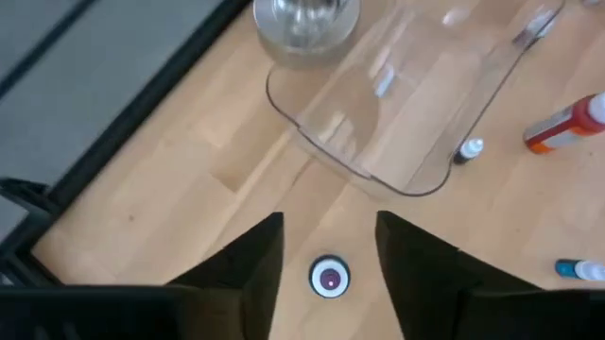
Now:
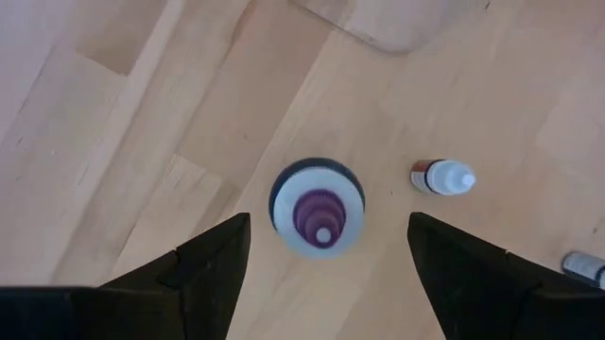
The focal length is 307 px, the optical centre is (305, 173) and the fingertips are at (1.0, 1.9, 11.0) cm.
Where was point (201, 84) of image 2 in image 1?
[274, 202]
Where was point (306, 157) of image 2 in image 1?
[324, 252]
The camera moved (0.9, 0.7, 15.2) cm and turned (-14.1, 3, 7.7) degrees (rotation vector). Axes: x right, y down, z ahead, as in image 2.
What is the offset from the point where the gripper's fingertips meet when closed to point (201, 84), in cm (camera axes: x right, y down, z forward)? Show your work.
Match in image 1: (274, 202)
Lens distortion: small
Without the rotation = (274, 202) rotated by (14.1, -3, -7.7) degrees = (257, 131)
Disparity in x = 257 - 201 = 56 px
Pixels from centre = 257 - 305 = -48 px
Depth = (focal length * move right - pixels from centre * move ahead) / disparity = (307 * 0.9 - (-48) * 15.2) / 56 = (276.3 - (-729.6)) / 56 = 1005.9 / 56 = 18.0 cm
Right of the camera = (x - centre x) * depth / focal length = (201 - 305) * 18.0 / 307 = -6.1 cm
Down from the camera = (y - centre y) * depth / focal length = (84 - 173) * 18.0 / 307 = -5.2 cm
Offset = (right, down, depth) - fingertips = (-6.1, -5.2, 18.0) - (1.0, 1.9, 11.0) = (-7.1, -7.1, 7.0) cm
Between the fingers? no
